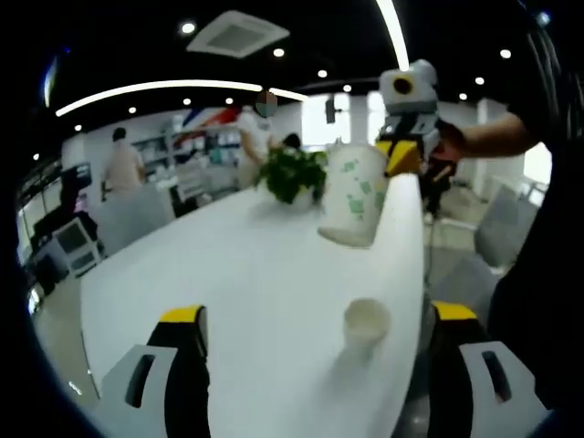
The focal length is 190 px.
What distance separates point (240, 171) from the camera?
1610 millimetres

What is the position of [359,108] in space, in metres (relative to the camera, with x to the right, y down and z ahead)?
(1.288, -3.130, 4.455)

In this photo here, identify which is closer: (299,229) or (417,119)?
(417,119)

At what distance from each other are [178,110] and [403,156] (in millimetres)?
5701

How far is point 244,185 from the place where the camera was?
165.2 cm

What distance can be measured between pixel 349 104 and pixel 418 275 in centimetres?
536.8

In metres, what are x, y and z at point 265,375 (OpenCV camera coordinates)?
(-0.081, 0.259, 0.252)

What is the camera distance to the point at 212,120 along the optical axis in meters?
4.361

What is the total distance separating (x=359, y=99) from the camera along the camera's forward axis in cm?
436.8

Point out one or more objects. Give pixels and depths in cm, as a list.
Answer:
- green-patterned paper cup (353, 195): 15.4 cm
- plain paper cup (366, 323): 24.6 cm

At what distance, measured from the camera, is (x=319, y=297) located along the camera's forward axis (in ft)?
1.404

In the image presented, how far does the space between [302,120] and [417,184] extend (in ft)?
16.004

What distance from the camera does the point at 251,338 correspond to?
0.324 meters

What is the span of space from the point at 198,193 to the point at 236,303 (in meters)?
2.623

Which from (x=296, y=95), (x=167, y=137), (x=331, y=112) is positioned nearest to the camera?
(x=331, y=112)

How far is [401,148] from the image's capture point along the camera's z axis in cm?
16.6

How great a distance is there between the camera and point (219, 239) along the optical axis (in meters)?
0.701

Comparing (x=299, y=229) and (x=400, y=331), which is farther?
(x=299, y=229)
